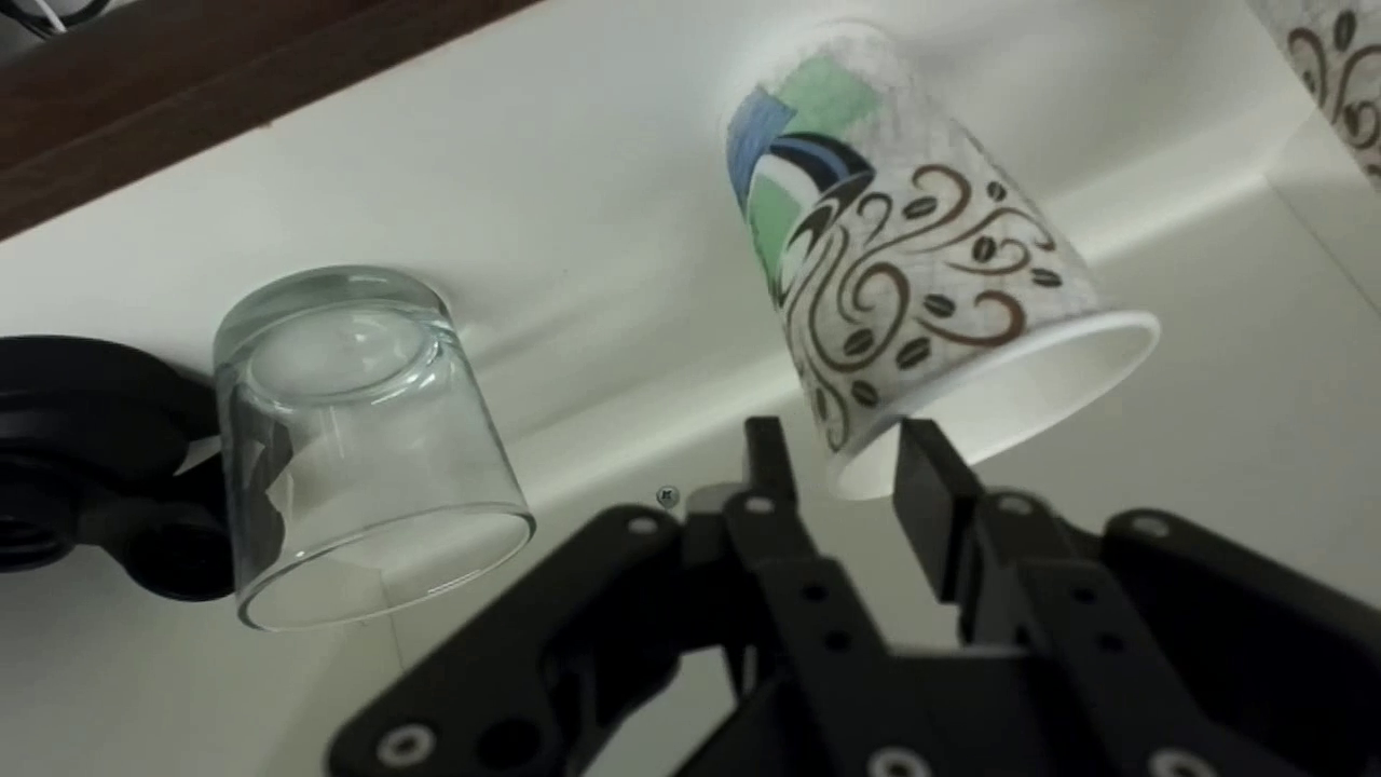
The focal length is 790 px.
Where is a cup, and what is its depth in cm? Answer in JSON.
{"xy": [952, 325], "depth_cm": 17.0}
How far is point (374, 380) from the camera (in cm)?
23.5
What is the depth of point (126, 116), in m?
0.186
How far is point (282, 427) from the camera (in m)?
0.215
